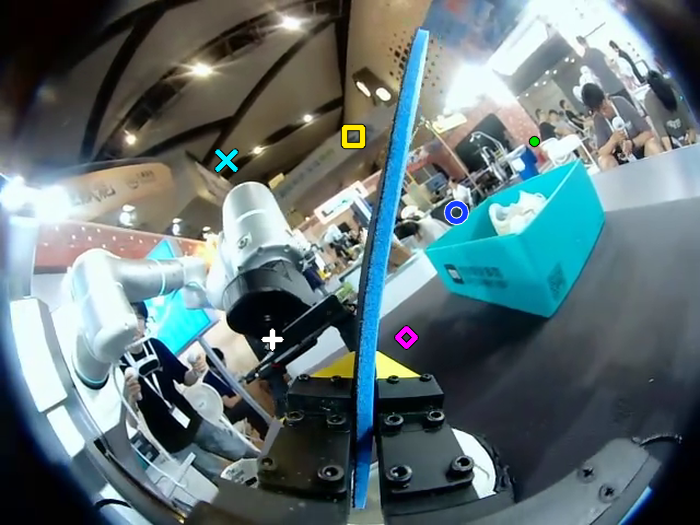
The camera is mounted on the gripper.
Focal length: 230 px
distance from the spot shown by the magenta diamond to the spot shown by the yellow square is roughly 6.63 m
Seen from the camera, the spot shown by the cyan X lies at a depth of 4.73 m.
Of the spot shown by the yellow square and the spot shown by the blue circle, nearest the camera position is the spot shown by the blue circle.
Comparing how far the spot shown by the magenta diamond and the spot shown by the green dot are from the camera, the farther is the spot shown by the green dot.
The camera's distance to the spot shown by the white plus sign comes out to 0.22 m.
